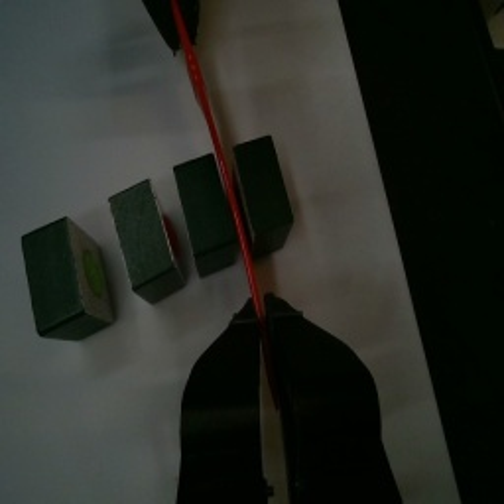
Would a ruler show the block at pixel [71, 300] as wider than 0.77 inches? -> yes
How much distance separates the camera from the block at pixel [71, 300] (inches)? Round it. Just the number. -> 5
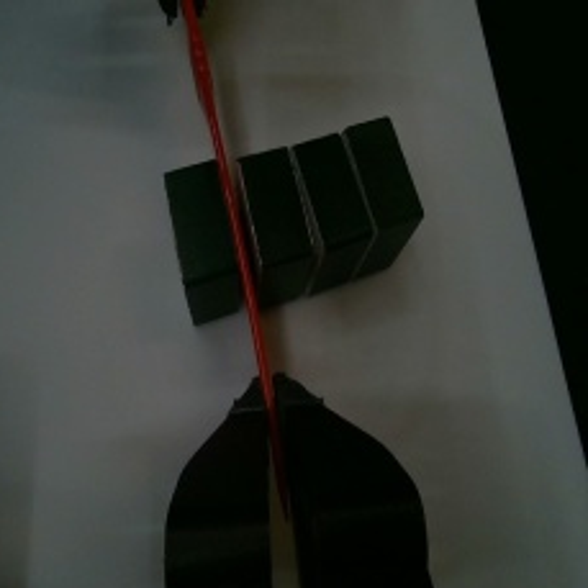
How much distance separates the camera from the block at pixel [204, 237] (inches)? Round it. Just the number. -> 5
